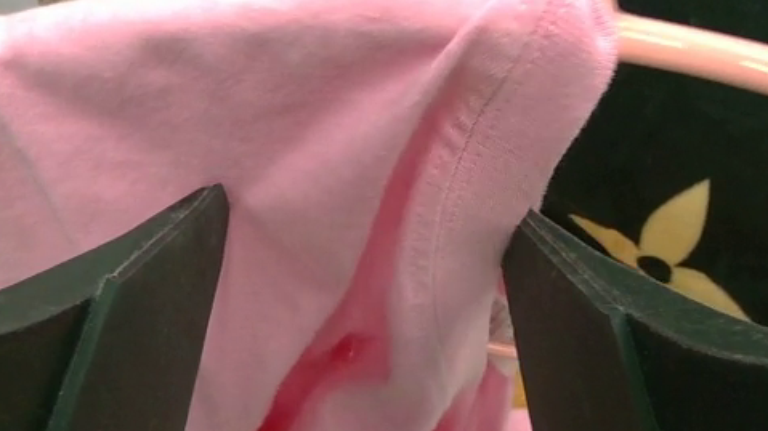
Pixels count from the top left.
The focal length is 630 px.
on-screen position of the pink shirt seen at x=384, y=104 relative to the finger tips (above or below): Above
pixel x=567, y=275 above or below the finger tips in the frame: Below
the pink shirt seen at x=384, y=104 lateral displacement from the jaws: Right: 0.005 m
